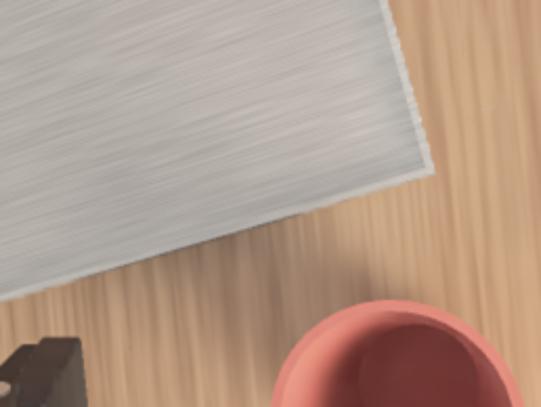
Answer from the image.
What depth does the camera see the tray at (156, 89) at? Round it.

I'd say 35 cm.

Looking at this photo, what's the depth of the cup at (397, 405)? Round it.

Maybe 32 cm.

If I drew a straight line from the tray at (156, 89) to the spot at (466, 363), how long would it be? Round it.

My estimate is 16 cm.

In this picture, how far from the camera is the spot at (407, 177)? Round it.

Estimated at 32 cm.

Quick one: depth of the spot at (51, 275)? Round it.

36 cm, roughly.

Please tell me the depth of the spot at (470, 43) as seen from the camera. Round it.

It's roughly 32 cm from the lens.

